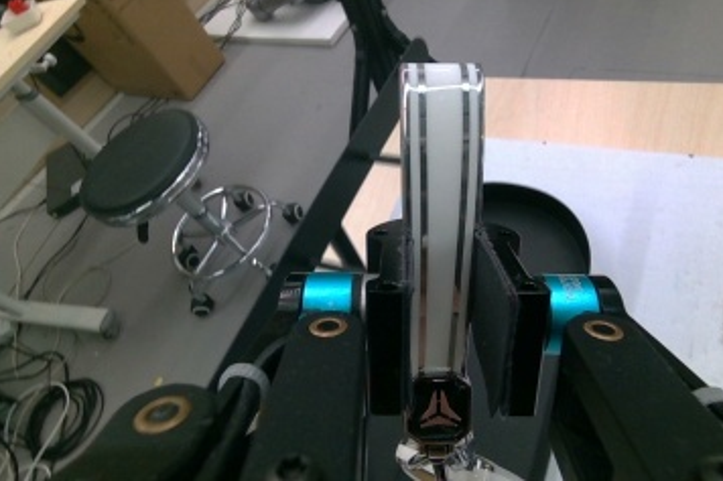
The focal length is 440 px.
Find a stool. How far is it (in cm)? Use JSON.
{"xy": [147, 167], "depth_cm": 97.7}
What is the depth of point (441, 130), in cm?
8.6
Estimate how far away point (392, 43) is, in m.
1.287
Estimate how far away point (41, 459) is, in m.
1.168
